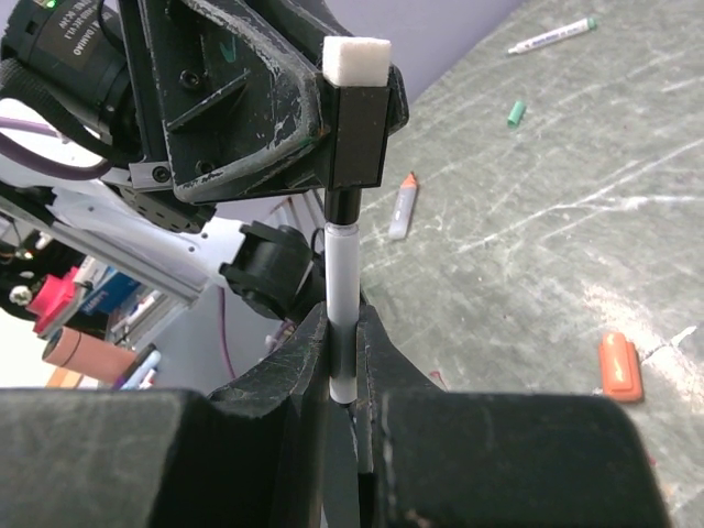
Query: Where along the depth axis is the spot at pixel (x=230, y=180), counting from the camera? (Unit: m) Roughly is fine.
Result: It's about 0.13m away.
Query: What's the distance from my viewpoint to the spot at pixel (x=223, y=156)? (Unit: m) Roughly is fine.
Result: Close to 0.15m.
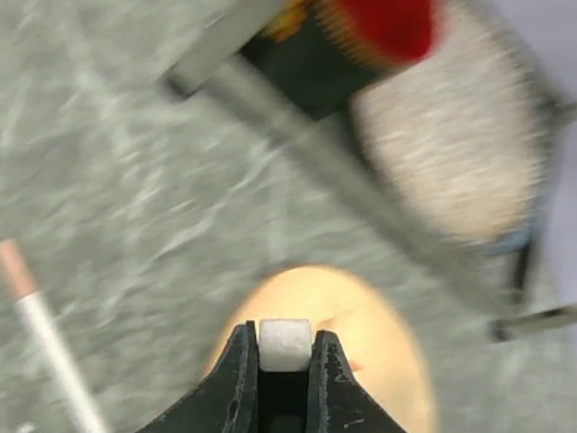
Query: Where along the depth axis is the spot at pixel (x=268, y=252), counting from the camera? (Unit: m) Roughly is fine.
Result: It's about 0.41m away.
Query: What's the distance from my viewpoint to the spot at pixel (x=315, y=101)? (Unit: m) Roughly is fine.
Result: Close to 0.40m.
